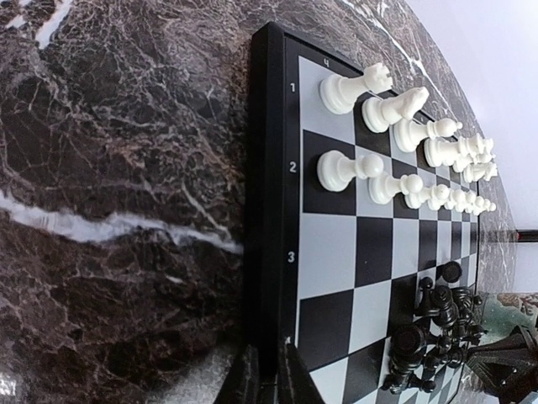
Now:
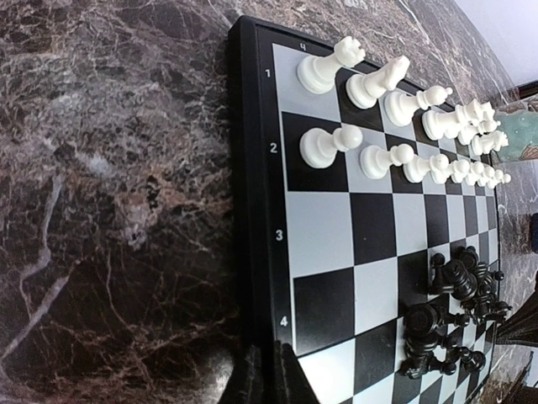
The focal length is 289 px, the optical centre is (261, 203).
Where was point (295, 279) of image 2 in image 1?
moved
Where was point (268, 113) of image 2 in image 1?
moved
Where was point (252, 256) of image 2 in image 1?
moved
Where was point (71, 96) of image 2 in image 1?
out of view
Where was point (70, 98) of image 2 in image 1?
out of view
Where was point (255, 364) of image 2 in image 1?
on the gripper
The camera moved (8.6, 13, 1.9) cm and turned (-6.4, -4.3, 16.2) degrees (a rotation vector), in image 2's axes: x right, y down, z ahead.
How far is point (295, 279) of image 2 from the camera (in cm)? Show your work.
Same point in image 1: it moved, so can't triangulate
Depth by eye ~ 10.4 cm
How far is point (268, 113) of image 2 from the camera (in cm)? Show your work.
Same point in image 1: it moved, so can't triangulate
Depth by eye ~ 11.0 cm
